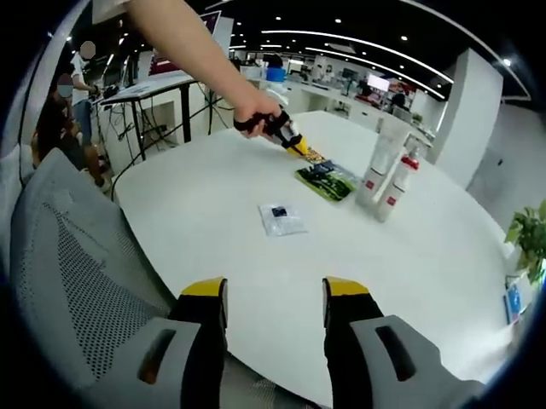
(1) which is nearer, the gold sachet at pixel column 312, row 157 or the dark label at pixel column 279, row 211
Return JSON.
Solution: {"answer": "dark label"}
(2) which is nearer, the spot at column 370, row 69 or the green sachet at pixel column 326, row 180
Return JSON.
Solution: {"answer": "green sachet at pixel column 326, row 180"}
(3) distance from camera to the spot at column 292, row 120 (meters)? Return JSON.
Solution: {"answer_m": 0.383}
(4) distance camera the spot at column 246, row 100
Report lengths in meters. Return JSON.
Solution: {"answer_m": 0.297}
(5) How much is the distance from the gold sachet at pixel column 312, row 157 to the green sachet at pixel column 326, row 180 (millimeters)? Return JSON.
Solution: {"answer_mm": 106}
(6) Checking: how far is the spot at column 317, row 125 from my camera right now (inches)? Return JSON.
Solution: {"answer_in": 28.7}
